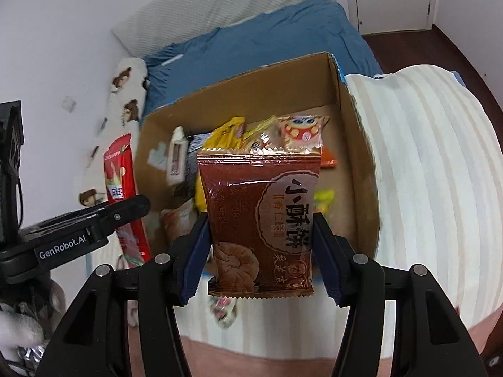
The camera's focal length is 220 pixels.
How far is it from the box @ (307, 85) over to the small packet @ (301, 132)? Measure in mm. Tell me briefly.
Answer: It's about 71 millimetres.
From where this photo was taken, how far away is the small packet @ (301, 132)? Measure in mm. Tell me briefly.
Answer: Looks like 278 millimetres.
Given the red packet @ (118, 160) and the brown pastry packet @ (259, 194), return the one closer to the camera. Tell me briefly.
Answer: The brown pastry packet.
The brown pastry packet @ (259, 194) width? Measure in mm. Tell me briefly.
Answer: My estimate is 53 millimetres.
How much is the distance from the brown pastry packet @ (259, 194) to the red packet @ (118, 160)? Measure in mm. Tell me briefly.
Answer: Roughly 142 millimetres.
